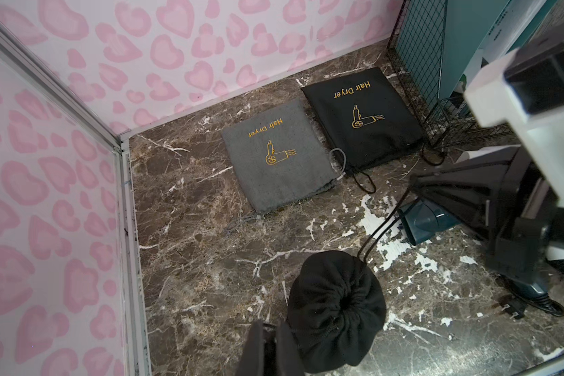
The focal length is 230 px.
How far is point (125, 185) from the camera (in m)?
0.566
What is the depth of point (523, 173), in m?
0.158
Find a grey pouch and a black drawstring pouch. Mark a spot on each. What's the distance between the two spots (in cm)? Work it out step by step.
Grey pouch: pixel (277, 153), depth ≈ 52.8 cm
Black drawstring pouch: pixel (336, 301), depth ≈ 23.1 cm
Offset across the image ≈ 20.5 cm
Depth offset = 52.8 - 23.1 = 29.7 cm
Straight-line distance = sqrt(offset across the image^2 + depth offset^2) = sqrt(20.5^2 + 29.7^2) = 36.1 cm
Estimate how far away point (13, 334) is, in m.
0.301
